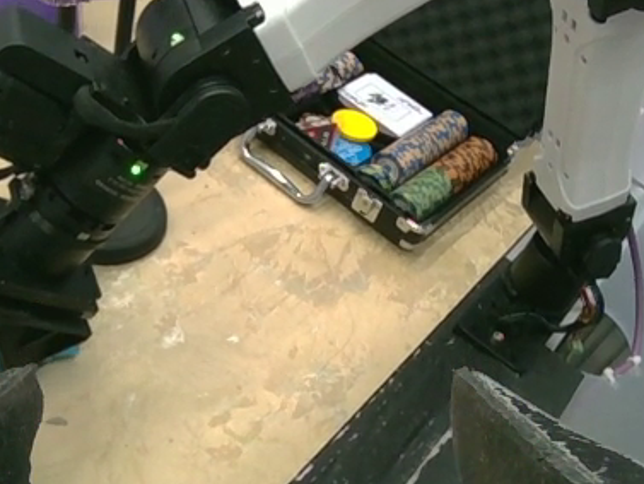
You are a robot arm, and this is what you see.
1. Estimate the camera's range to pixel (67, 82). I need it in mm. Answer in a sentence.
In camera coordinates, pixel (67, 82) has a depth of 356mm.
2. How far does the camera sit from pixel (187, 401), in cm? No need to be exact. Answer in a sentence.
Pixel (187, 401) has a depth from the camera of 53cm.
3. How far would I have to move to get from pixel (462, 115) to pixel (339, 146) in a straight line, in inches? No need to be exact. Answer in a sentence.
Pixel (462, 115) and pixel (339, 146) sit about 6in from each other.
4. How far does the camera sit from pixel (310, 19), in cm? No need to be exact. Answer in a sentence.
In this image, the depth of pixel (310, 19) is roughly 36cm.
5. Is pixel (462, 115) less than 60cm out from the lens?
No
